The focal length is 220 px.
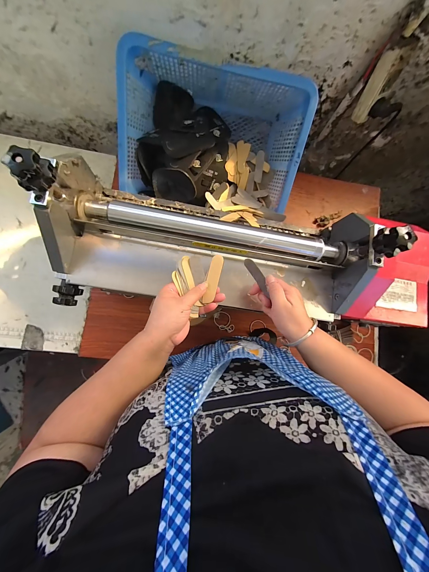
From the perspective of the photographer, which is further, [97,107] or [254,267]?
[97,107]

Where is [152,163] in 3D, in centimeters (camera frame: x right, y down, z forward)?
(-14.5, -28.8, 51.1)

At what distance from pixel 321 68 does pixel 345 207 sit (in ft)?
1.19

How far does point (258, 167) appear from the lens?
57.9cm

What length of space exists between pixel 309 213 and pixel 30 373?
1693 millimetres

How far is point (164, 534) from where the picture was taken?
138mm

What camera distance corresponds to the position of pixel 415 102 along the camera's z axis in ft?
1.81

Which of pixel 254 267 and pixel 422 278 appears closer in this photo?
pixel 254 267

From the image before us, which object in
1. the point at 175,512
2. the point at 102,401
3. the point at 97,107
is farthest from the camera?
the point at 97,107

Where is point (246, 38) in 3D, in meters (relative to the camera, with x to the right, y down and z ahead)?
(0.062, -0.484, 0.424)

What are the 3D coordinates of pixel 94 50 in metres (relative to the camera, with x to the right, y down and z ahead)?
(-0.247, -0.485, 0.446)

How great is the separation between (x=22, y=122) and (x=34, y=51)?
0.805ft

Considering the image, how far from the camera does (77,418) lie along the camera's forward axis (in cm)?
27.6

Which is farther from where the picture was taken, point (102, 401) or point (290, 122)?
point (290, 122)

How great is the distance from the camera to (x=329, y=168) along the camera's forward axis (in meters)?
0.82

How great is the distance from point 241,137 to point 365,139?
1.324 ft

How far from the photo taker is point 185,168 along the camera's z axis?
1.574ft

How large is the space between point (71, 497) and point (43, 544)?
2.2cm

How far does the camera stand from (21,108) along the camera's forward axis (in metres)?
0.58

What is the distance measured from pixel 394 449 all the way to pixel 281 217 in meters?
0.46

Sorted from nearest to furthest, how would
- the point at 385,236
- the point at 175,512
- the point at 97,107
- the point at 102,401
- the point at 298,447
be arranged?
the point at 175,512, the point at 298,447, the point at 102,401, the point at 385,236, the point at 97,107

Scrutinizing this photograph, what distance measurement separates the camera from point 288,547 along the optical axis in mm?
131

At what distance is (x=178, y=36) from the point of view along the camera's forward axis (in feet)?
1.36
